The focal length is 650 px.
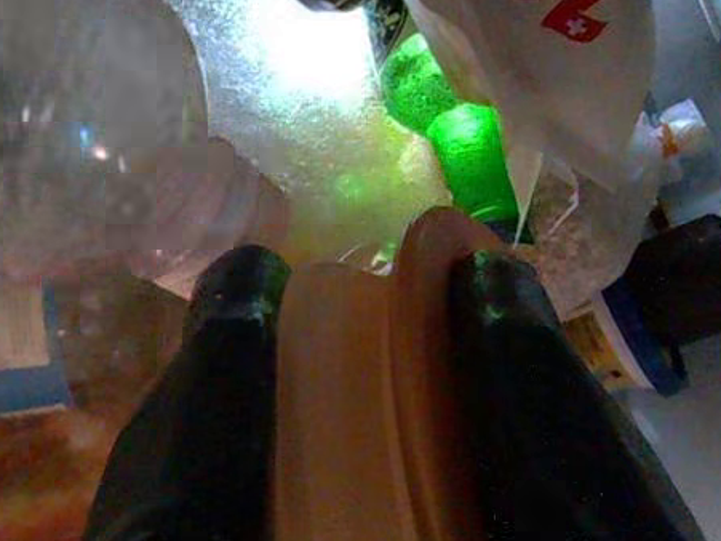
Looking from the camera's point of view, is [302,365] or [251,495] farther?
[302,365]

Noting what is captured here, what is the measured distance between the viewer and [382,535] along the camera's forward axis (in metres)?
0.071

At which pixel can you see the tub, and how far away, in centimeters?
[360, 472], 7.5 centimeters

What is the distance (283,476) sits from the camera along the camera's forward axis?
7.8 cm

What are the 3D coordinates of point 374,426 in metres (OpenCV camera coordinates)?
(0.002, 0.019, 0.078)

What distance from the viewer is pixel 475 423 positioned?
2.85 inches

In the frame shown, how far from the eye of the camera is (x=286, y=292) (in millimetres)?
91

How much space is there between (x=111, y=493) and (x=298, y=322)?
0.034m

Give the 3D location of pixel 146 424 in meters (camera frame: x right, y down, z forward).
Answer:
(-0.022, 0.016, 0.066)

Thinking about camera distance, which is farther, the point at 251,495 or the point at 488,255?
the point at 488,255

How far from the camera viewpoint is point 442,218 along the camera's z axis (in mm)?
102

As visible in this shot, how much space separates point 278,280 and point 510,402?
0.122 feet

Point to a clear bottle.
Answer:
[40, 108]

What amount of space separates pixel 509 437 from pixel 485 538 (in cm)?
1.1

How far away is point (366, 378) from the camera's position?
83mm

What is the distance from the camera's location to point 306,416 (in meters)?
0.080

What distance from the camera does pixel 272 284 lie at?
89 mm
